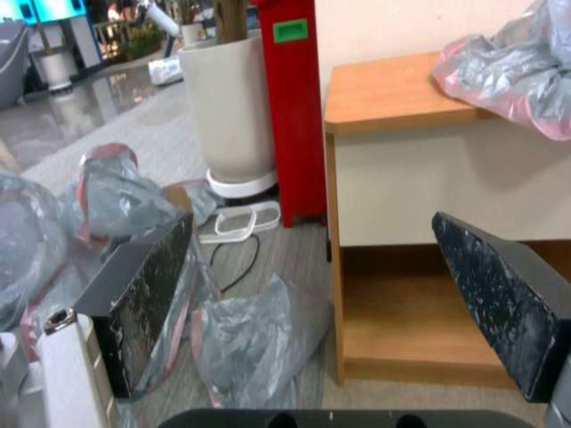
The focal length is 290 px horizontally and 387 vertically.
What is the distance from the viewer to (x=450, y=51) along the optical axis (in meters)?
0.474

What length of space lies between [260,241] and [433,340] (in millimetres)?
603

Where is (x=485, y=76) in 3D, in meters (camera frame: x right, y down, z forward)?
(0.265, -0.136, 0.382)

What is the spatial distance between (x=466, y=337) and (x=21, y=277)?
854mm

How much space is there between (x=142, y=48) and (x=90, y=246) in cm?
574.0

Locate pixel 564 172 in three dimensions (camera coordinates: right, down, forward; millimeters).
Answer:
(361, -40, 372)

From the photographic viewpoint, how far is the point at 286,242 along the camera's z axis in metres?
0.994

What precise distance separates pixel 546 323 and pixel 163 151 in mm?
2093

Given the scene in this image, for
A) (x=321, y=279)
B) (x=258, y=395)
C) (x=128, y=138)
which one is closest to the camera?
(x=258, y=395)

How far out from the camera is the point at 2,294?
0.512 meters

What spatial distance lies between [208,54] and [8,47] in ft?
14.848

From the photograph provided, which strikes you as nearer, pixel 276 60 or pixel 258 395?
pixel 258 395

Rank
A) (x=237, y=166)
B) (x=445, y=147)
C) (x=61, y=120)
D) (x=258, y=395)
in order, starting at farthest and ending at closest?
(x=61, y=120) > (x=237, y=166) > (x=258, y=395) > (x=445, y=147)

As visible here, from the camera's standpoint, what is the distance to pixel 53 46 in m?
4.278

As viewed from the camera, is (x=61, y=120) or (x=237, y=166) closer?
(x=237, y=166)

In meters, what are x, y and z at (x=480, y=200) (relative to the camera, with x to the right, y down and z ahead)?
(0.275, -0.014, 0.406)

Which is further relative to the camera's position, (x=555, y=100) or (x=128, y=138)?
(x=128, y=138)

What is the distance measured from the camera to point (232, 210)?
1148mm

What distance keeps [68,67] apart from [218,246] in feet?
16.059

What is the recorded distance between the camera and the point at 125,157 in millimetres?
766

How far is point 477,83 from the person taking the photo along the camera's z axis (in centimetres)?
37.9

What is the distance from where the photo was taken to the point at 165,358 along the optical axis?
26.32 inches

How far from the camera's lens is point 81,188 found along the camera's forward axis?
585 millimetres
